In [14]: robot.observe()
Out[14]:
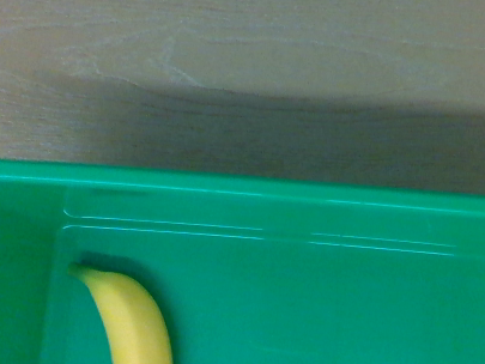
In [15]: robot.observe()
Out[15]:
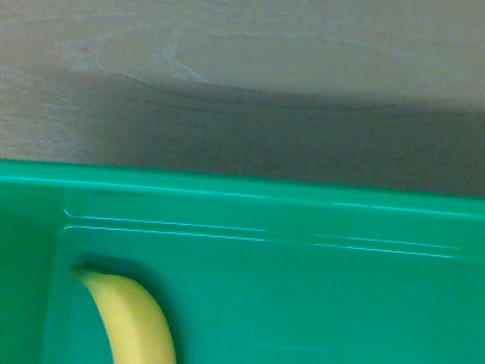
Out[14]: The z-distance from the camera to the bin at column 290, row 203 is 39.8 centimetres.
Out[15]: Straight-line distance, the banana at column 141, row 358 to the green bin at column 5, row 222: 11.8 centimetres.
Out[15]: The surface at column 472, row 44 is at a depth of 50.4 centimetres.
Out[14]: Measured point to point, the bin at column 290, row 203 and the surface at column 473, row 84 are 20.4 centimetres apart.
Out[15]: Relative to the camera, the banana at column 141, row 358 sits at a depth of 46.8 centimetres.
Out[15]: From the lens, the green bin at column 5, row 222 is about 44.7 centimetres away.
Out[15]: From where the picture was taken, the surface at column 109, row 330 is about 47.7 centimetres away.
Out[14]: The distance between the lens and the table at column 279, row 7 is 53.2 centimetres.
